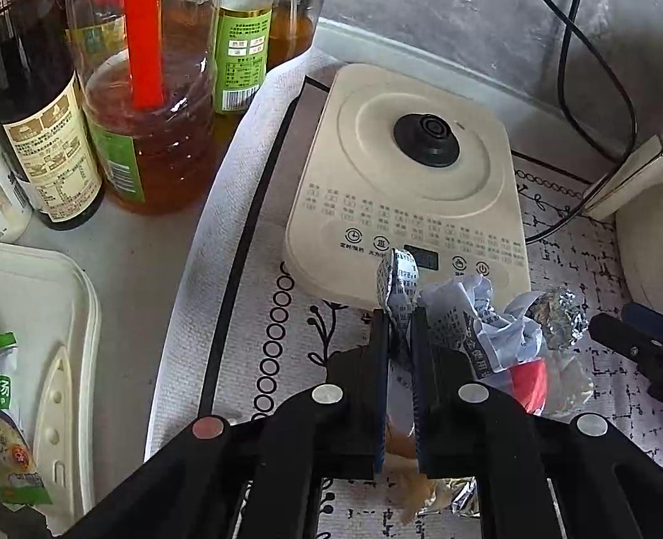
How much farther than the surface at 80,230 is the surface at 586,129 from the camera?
Around 4.4 inches.
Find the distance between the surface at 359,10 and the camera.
Around 11.2 inches.
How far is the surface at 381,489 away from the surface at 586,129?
Around 15.6 inches.
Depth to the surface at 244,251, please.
Around 9.7 inches.
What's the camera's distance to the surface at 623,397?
Around 9.8 inches.
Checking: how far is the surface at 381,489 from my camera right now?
Around 7.7 inches.
